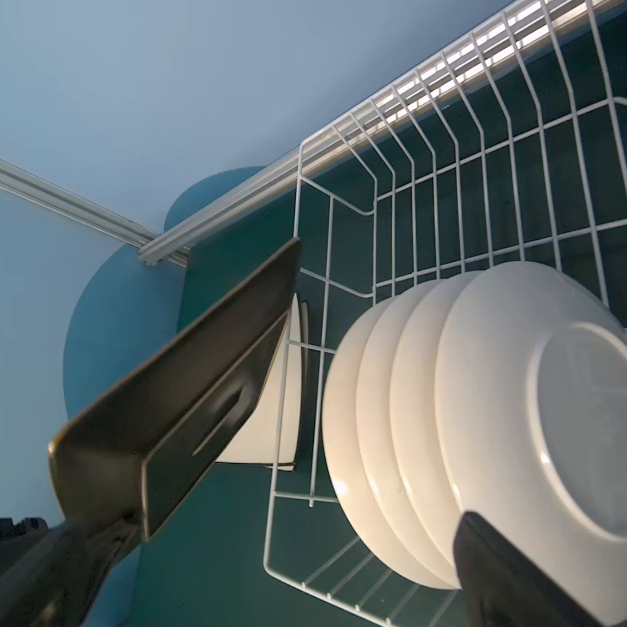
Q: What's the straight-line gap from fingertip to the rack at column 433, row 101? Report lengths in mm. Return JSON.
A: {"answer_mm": 441}
